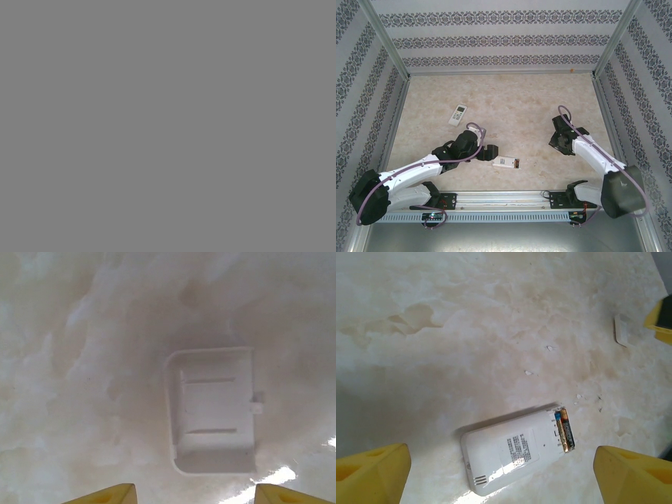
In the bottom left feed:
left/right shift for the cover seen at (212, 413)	right 0.3 inches
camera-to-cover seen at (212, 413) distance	5.4 inches
